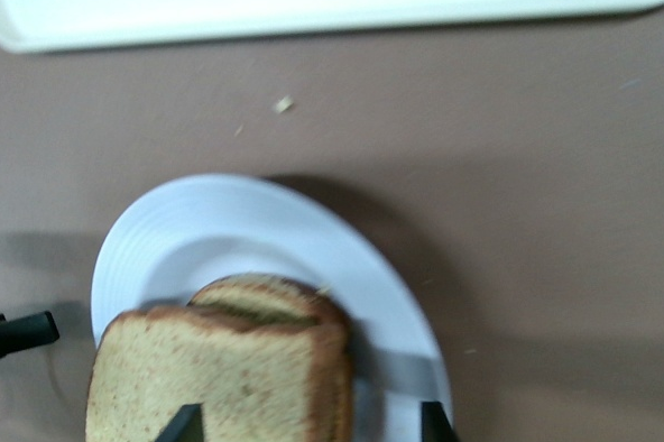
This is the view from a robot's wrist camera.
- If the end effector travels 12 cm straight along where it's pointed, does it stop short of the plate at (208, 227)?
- no
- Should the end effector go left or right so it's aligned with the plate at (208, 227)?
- left
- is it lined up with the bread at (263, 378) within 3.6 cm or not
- yes
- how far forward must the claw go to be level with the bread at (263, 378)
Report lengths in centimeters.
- 2.3 cm
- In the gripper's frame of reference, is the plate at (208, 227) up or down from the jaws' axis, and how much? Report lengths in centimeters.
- 6.8 cm up
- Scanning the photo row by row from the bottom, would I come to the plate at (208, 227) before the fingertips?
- no
